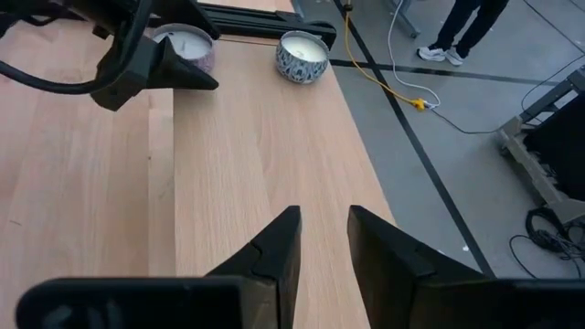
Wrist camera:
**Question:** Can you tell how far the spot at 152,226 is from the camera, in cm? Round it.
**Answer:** The depth is 36 centimetres.

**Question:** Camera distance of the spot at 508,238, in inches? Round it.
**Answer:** 66 inches from the camera.

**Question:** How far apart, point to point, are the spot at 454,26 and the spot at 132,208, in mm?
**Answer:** Close to 2977 millimetres.

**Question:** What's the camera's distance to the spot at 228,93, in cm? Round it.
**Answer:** The camera is 32 centimetres from the spot at 228,93.

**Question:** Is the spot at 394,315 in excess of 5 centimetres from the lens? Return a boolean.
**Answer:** True

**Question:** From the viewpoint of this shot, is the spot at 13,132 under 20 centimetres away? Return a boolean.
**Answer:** False

